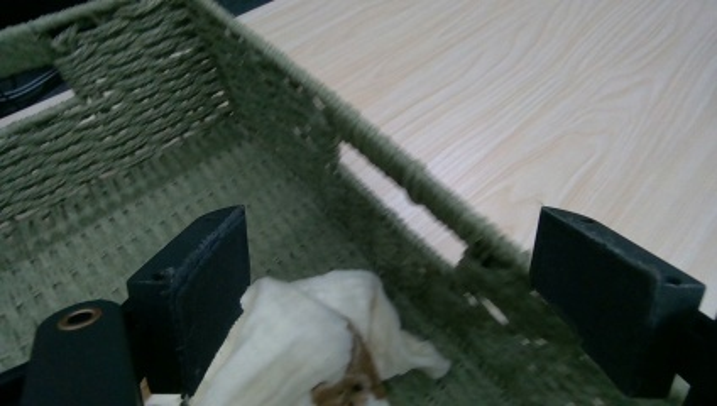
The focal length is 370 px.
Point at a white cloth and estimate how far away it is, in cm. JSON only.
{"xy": [284, 351], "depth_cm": 16.2}
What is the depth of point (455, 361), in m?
0.206
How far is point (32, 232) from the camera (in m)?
0.247
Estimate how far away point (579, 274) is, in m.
0.079
